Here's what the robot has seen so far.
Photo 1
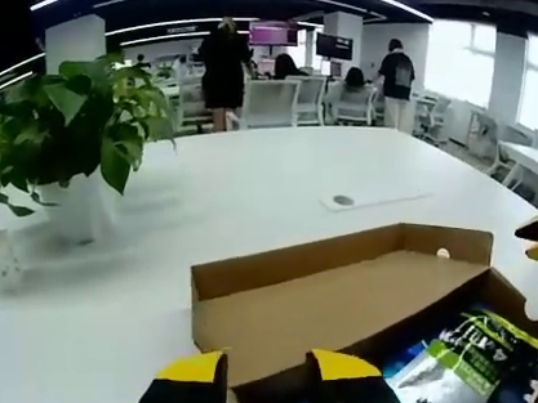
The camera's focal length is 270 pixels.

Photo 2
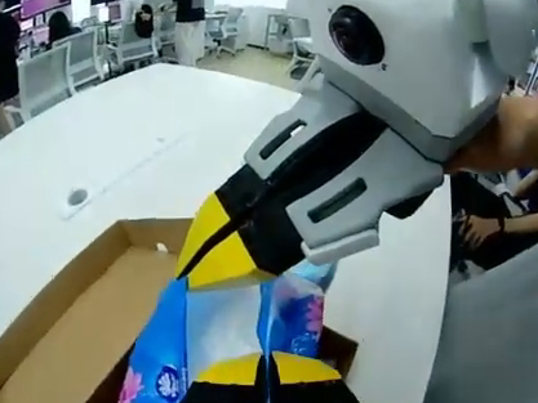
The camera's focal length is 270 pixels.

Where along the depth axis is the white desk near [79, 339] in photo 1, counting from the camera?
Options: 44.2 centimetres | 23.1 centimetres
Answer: 23.1 centimetres
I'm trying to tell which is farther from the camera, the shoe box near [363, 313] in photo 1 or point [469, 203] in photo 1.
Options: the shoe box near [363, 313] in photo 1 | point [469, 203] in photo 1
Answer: point [469, 203] in photo 1
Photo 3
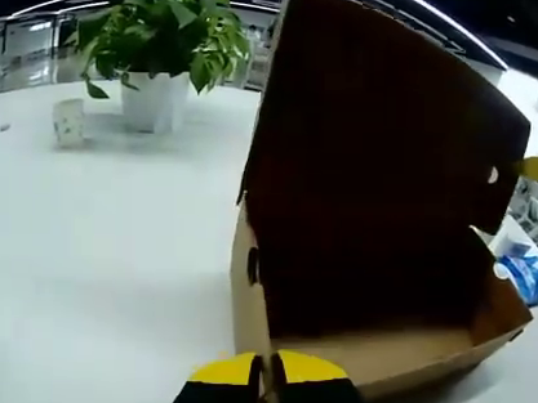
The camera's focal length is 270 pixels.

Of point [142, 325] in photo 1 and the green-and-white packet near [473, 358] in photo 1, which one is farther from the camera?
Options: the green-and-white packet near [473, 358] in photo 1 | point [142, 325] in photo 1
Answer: point [142, 325] in photo 1
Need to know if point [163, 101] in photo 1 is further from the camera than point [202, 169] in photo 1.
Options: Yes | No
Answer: No
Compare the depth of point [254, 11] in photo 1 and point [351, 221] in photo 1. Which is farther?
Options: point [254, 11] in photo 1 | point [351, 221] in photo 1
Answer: point [254, 11] in photo 1
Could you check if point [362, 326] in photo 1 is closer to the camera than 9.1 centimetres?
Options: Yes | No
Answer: No
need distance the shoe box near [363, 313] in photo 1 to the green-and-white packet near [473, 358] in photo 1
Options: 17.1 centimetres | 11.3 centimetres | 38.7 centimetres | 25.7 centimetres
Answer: 11.3 centimetres
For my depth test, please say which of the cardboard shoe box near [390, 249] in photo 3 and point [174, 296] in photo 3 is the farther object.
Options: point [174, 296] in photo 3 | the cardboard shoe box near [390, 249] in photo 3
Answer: the cardboard shoe box near [390, 249] in photo 3
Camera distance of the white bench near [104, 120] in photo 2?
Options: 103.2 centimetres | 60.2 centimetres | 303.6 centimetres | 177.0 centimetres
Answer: 60.2 centimetres
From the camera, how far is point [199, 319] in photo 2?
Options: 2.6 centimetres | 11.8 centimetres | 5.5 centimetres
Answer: 11.8 centimetres
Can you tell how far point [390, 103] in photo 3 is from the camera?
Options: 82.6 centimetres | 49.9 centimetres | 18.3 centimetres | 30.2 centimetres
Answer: 18.3 centimetres
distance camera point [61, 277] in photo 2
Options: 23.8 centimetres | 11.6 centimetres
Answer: 23.8 centimetres
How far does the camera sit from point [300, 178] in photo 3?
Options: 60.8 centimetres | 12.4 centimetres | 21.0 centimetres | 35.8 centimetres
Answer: 21.0 centimetres
